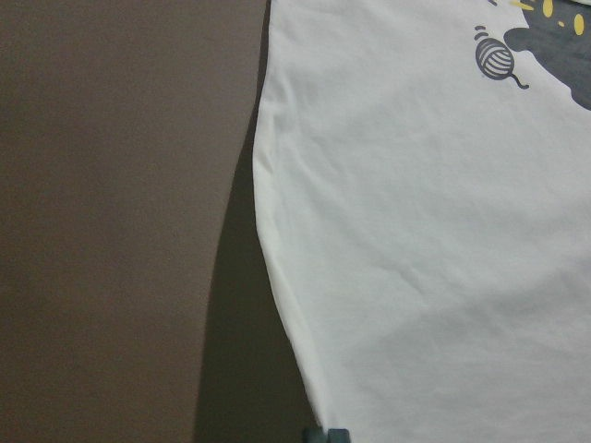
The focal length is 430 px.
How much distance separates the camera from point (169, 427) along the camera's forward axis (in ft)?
0.643

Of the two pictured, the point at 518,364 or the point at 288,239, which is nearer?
the point at 288,239

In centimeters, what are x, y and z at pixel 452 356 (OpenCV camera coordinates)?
(8.8, 7.5, 24.1)

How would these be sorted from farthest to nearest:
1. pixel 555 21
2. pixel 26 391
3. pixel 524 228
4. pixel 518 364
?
1. pixel 555 21
2. pixel 524 228
3. pixel 518 364
4. pixel 26 391

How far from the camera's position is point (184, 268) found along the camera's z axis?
8.36 inches

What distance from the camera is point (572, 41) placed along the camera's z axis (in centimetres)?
32.7

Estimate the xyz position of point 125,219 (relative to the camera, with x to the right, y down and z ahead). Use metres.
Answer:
(-0.083, -0.002, 0.209)

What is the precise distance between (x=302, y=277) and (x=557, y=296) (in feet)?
0.551

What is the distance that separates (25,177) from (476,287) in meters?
0.247

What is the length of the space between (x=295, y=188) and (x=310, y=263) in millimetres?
42

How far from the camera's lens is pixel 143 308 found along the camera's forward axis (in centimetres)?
20.3

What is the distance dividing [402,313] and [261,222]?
0.093 m

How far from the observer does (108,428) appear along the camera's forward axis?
7.45 inches

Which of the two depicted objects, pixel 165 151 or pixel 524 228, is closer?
pixel 165 151

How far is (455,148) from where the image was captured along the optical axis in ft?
0.896

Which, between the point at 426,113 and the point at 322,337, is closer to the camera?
the point at 322,337

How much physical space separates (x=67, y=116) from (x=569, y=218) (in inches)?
12.17

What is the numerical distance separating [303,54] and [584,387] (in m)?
0.264

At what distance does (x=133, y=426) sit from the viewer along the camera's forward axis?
0.630ft

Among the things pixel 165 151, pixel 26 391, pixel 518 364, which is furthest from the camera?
pixel 518 364

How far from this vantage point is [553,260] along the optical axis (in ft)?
0.904

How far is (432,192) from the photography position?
0.857 ft

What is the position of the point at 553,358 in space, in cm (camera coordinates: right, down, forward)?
(15.6, 8.2, 25.9)
